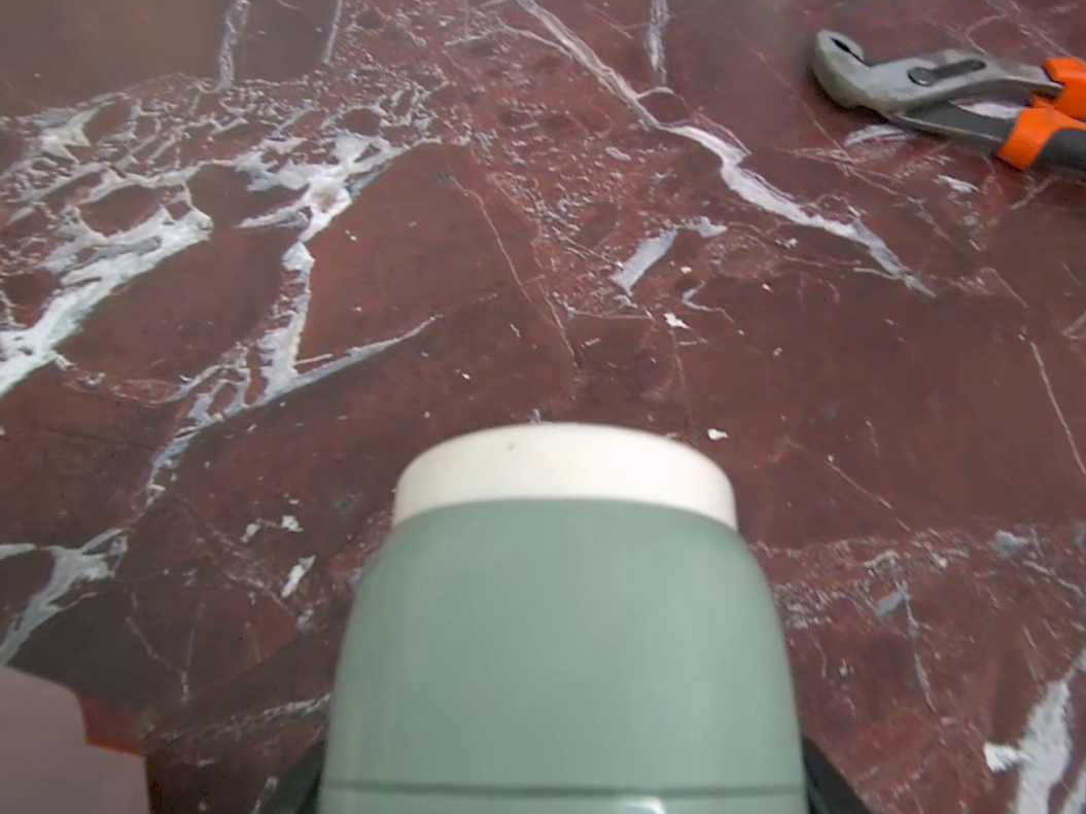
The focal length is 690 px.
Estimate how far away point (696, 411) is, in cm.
21.3
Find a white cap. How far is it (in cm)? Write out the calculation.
Pixel: (522, 461)
Endpoints: (403, 472), (726, 478)
Size in the image = sqrt((726 - 403)^2 + (478 - 472)^2) = 323 px
Physical size: about 4.0 cm
Distance from the camera = focal length * physical size / size in the image = 690 * 4.0 / 323 = 8.5 cm
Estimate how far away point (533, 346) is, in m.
0.222
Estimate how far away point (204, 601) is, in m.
0.176
